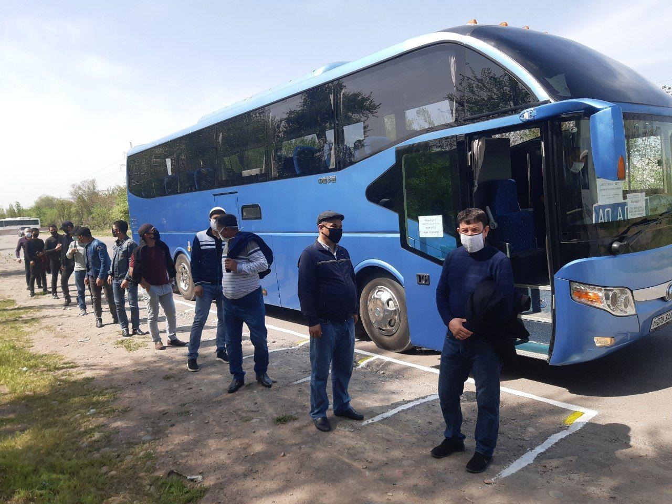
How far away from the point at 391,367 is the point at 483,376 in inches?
108

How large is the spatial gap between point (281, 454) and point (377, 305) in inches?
122

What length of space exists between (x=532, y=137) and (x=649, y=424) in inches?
117

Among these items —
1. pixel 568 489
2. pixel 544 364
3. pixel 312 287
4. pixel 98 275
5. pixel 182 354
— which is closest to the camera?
pixel 568 489

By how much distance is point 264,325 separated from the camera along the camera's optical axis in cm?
566

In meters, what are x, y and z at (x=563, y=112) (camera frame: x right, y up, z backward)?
(1.99, 1.23, -4.68)

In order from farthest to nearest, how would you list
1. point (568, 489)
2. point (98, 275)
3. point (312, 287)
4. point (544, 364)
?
point (98, 275) > point (544, 364) > point (312, 287) > point (568, 489)

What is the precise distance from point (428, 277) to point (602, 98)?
97.6 inches

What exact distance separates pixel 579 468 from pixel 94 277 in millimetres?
8684

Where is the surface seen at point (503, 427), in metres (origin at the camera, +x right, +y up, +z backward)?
(1.39, -1.46, -4.43)

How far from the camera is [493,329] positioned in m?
3.58

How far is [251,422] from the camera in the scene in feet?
15.9

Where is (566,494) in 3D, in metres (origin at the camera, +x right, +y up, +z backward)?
(1.45, -1.53, -3.36)

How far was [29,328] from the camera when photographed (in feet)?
33.5

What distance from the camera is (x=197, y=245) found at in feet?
21.5

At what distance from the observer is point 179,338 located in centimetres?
868

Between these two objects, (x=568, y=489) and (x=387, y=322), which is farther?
(x=387, y=322)

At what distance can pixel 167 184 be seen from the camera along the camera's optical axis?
12.2 m

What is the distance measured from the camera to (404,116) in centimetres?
638

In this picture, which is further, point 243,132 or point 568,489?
point 243,132

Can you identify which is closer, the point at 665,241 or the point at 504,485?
the point at 504,485

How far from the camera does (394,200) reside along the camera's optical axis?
6461mm

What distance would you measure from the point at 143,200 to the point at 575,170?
1127 centimetres
